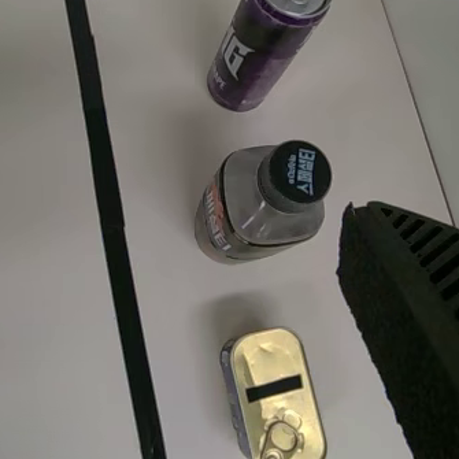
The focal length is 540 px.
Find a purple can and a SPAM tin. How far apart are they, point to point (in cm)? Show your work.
Purple can: pixel (270, 26), depth ≈ 36.4 cm
SPAM tin: pixel (276, 403), depth ≈ 38.3 cm
Offset in the image plane ≈ 26.3 cm
Depth offset = 38.3 - 36.4 = 1.9 cm
Total distance = √(offset in the image plane² + depth offset²) = √(26.3² + 1.9²) = 26.4 cm
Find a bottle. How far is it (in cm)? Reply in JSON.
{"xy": [263, 200], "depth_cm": 32.2}
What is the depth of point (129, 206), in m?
0.45
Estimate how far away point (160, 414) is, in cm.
40.9
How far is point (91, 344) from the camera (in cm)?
41.3
